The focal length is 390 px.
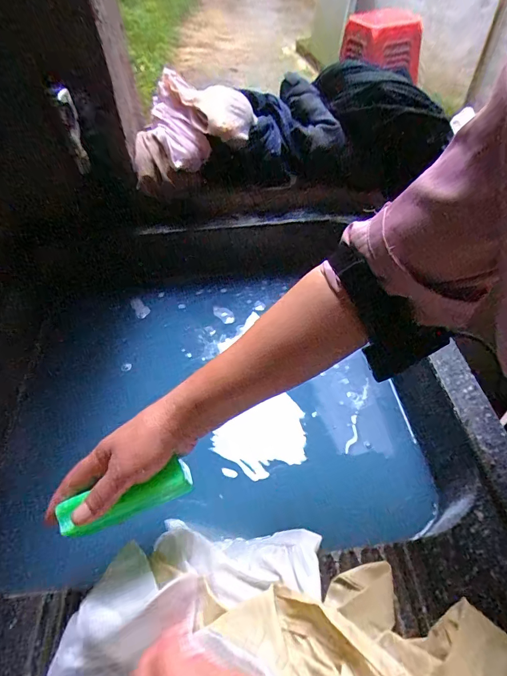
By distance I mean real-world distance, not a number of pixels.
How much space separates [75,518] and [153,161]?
47.5cm

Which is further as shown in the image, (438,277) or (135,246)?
(135,246)

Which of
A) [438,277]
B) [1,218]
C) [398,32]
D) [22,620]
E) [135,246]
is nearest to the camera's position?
[438,277]

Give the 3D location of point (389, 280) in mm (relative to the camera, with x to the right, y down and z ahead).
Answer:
(97, -41, 276)

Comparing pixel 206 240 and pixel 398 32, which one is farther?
pixel 398 32

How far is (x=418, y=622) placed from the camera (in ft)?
1.00

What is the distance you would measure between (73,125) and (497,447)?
548 millimetres

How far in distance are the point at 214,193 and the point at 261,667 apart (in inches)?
22.26

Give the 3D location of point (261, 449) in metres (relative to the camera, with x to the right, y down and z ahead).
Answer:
(0.011, 0.143, 0.499)

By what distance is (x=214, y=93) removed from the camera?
0.57m

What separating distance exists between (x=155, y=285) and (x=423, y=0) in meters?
2.55

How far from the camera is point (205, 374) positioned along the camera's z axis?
326 mm

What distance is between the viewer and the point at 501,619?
292mm

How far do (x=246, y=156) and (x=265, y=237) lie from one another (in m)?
0.12

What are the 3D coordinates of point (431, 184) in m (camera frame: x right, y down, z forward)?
(0.110, -0.095, 0.240)

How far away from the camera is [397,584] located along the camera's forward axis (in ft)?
1.06

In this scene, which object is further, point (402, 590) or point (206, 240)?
point (206, 240)

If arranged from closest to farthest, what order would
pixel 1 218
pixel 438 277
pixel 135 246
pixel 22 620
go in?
pixel 438 277, pixel 22 620, pixel 1 218, pixel 135 246

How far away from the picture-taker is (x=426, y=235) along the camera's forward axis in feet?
0.79

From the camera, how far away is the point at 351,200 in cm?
61.4

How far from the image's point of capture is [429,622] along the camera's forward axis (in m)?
0.30

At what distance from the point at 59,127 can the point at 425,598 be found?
552 millimetres

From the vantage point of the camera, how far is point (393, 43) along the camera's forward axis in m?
2.05
